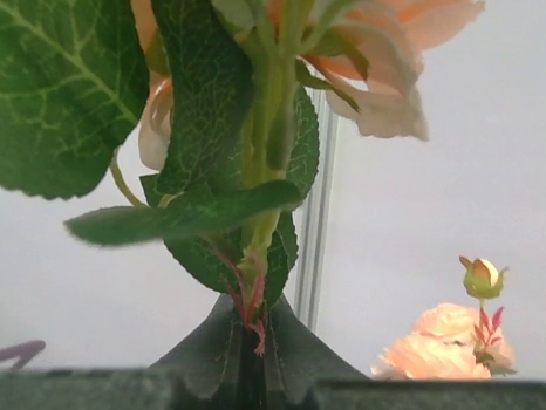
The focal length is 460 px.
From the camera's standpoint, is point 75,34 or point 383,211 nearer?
point 75,34

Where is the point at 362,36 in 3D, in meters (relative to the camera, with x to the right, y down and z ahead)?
(0.018, -0.034, 0.097)

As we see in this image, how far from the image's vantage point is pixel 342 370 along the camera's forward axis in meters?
0.076

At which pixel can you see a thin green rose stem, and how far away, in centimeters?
(258, 302), 10.7 centimeters

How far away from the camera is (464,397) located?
0.105 feet

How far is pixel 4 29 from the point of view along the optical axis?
70mm

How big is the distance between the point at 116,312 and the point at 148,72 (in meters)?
0.536

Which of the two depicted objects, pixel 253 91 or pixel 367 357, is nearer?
pixel 253 91

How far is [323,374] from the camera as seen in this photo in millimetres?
74

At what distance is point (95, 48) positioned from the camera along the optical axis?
80 mm

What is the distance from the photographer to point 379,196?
2.157 ft

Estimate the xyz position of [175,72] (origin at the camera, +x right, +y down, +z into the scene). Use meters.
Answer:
(-0.019, -0.025, 0.089)

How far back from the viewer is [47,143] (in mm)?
79

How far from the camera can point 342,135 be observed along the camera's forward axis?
2.337 feet

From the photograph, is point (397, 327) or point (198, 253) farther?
point (397, 327)

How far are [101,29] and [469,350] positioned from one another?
0.305 m

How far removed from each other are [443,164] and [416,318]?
0.201 m

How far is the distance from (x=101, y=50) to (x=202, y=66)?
19 millimetres
